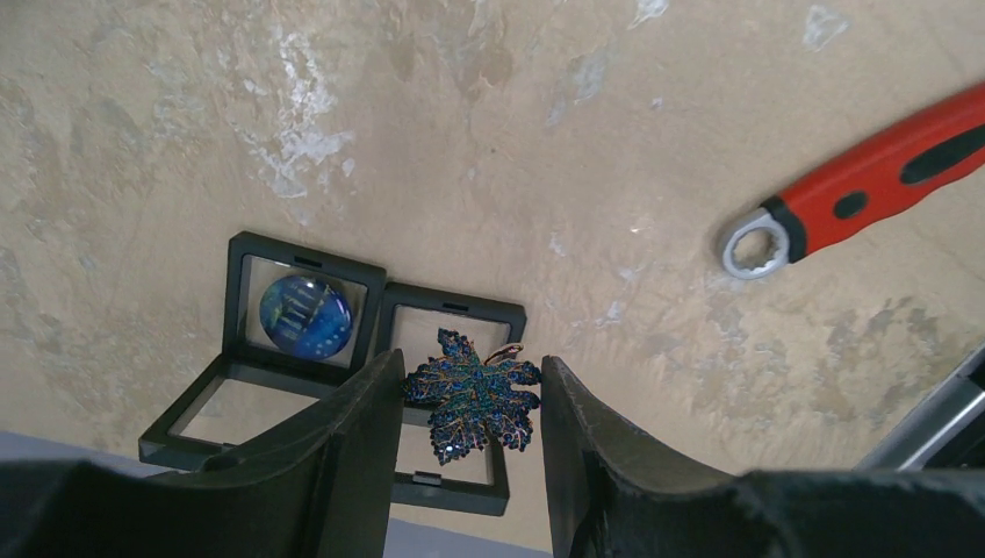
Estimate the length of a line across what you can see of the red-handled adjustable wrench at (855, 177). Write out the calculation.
Actual span ≈ 3.3 cm
Edge pixels: (842, 153), (878, 220)
Apparent span = √((878 - 842)² + (220 - 153)²) = 76 px
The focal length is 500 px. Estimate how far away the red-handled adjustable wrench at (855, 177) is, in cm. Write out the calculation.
Distance = focal length · actual span / apparent span = 500 · 3.3 / 76 = 21.7 cm
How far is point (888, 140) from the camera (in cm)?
20.3
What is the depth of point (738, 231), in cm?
22.0
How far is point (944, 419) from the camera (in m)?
0.289
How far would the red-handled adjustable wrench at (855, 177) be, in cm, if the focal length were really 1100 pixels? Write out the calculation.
Distance = focal length · actual span / apparent span = 1100 · 3.3 / 76 = 47.8 cm
